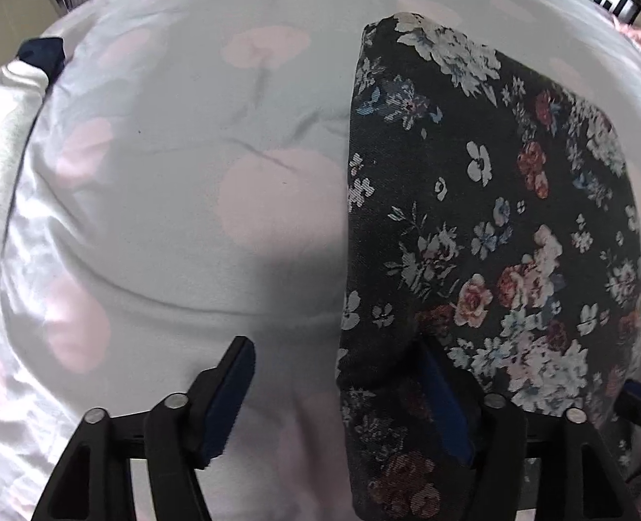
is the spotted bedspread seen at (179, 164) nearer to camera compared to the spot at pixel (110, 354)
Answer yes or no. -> no
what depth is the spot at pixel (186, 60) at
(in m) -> 0.177 metres
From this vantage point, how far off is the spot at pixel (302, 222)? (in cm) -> 15.6 centimetres
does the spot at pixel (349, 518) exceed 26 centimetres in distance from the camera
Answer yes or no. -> no
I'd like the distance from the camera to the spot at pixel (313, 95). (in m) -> 0.175 metres
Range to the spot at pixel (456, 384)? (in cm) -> 8.5 centimetres
